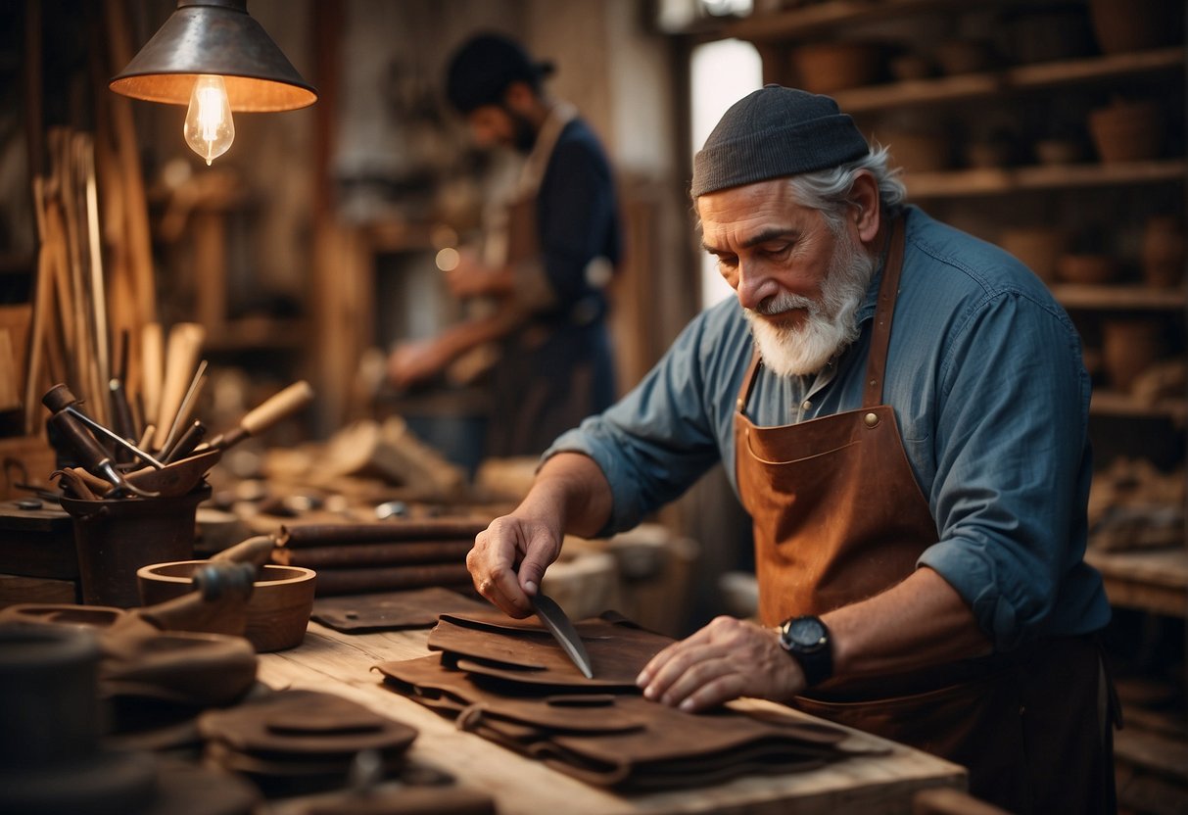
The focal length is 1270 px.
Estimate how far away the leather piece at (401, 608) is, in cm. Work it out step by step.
Edges: (311, 619), (483, 603)
True size ≈ 34.7 cm
Apparent size = √((483 − 311)² + (619 − 603)²) = 173 px
Depth = focal length × true size / apparent size = 1270 × 34.7 / 173 = 254.7 cm
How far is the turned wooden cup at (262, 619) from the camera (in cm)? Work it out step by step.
Edges: (140, 599), (313, 607)
True size ≈ 29.4 cm
Apparent size = √((313 − 140)² + (607 − 599)²) = 173 px
Depth = focal length × true size / apparent size = 1270 × 29.4 / 173 = 215.8 cm
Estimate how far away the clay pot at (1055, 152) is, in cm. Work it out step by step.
Edges: (1033, 152), (1082, 152)
True size ≈ 19.1 cm
Apparent size = 1082 − 1033 = 49 px
Depth = focal length × true size / apparent size = 1270 × 19.1 / 49 = 495.0 cm
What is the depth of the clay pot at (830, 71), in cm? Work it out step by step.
Edges: (795, 70), (876, 67)
True size ≈ 35.0 cm
Apparent size = √((876 − 795)² + (70 − 67)²) = 81 px
Depth = focal length × true size / apparent size = 1270 × 35.0 / 81 = 548.8 cm
